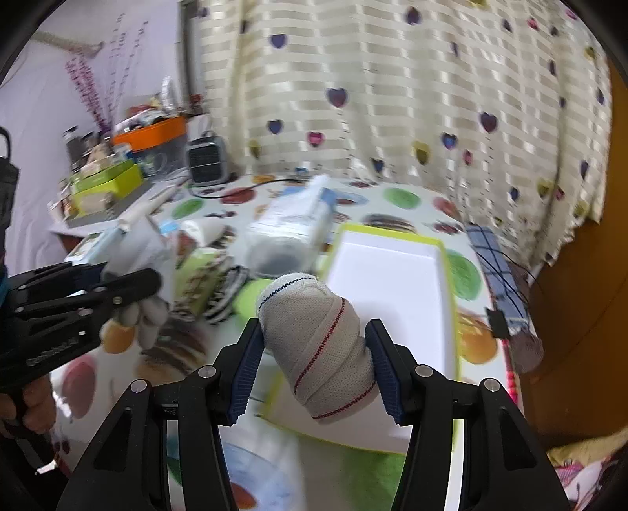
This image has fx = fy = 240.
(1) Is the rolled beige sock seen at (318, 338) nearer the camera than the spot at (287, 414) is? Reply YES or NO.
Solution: YES
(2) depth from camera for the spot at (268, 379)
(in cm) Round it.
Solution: 21 centimeters
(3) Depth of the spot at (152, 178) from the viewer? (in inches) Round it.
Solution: 27 inches
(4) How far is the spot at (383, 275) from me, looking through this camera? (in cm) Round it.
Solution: 31 centimeters
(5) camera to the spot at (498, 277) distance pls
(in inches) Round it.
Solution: 21 inches
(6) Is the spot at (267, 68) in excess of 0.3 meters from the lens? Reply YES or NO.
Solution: YES
